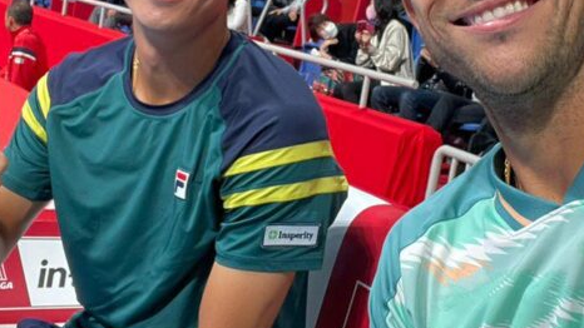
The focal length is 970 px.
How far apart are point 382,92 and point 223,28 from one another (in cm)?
630

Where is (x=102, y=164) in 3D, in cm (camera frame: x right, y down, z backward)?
(-43, 0, -221)

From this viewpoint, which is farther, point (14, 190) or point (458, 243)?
point (14, 190)

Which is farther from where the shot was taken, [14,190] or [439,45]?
[14,190]

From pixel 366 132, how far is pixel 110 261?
3.58m

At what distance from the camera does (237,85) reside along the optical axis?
2159 millimetres

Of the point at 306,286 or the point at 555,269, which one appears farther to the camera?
the point at 306,286

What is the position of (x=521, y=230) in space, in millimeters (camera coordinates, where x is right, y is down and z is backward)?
(307, 89, -1287)

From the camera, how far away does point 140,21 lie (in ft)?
7.18

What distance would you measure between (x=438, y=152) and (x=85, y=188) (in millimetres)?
2600

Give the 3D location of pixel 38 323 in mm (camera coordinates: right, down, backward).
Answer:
(-596, 373, -2335)

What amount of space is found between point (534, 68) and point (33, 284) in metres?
1.91

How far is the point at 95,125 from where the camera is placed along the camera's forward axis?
2250 millimetres

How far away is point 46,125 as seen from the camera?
7.67ft

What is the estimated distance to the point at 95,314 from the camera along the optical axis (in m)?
2.21

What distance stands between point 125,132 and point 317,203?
18.6 inches

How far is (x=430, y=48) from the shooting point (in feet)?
4.69

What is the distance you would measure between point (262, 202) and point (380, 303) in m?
0.51

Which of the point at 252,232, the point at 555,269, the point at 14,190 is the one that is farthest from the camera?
the point at 14,190

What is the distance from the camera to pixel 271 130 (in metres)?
2.05

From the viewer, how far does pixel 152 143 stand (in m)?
2.15

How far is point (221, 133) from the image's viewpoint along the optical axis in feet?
6.88

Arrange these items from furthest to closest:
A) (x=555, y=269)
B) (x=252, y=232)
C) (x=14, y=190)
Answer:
(x=14, y=190), (x=252, y=232), (x=555, y=269)
